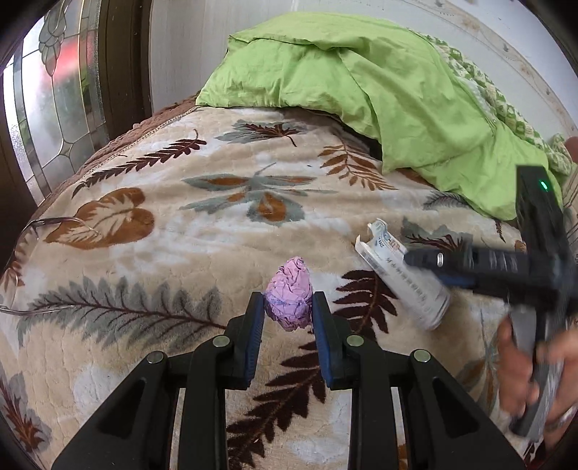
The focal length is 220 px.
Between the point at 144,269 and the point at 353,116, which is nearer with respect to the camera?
the point at 144,269

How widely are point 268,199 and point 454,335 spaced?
257 mm

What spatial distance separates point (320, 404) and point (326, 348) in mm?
84

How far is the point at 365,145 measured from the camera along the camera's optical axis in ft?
1.268

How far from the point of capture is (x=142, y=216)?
205 millimetres

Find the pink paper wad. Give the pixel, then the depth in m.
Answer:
[289, 295], 0.111 m

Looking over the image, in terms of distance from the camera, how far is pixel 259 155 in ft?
1.027

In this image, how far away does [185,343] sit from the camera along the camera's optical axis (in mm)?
134

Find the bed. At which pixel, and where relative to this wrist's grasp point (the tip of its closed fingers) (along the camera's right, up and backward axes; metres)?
(174, 224), offset (-0.116, 0.052, -0.074)

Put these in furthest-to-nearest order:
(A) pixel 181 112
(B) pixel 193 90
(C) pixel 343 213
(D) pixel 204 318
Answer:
1. (B) pixel 193 90
2. (A) pixel 181 112
3. (C) pixel 343 213
4. (D) pixel 204 318

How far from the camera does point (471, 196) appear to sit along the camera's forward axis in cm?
35.7

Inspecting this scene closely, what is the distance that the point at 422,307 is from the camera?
0.181 metres

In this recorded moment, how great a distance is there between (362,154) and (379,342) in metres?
0.325

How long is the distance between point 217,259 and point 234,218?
5.2 cm

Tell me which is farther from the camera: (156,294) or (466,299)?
(466,299)

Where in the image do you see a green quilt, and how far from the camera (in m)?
(361, 83), 0.290 m

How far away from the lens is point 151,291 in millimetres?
154

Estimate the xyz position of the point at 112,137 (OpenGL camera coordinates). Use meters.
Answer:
(-0.629, 0.370, -0.545)

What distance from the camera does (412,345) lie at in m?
0.160

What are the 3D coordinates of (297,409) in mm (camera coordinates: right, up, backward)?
(6, -112, -118)
